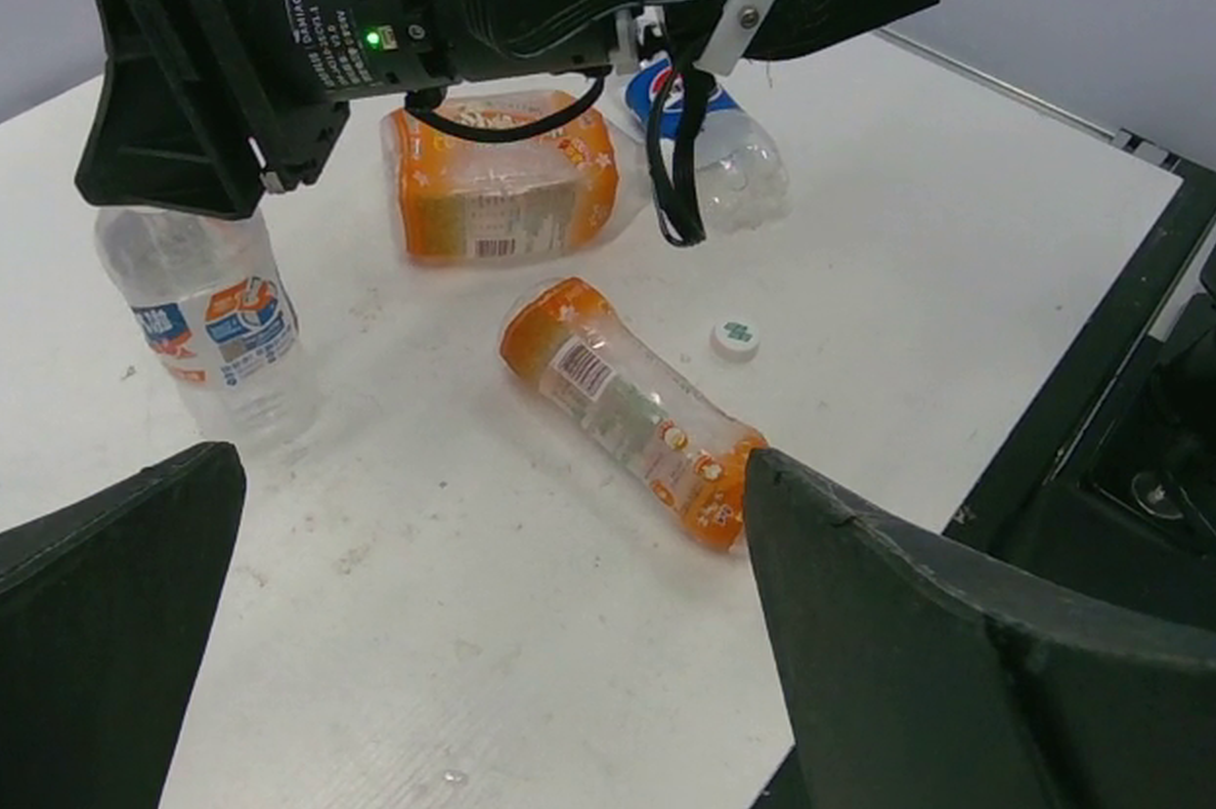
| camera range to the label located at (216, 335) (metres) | 0.376 |
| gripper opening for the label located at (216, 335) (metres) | 0.065 |
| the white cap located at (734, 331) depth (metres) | 0.541 |
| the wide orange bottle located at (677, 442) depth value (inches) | 17.2 |
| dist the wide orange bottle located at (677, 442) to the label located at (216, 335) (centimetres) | 23.1 |
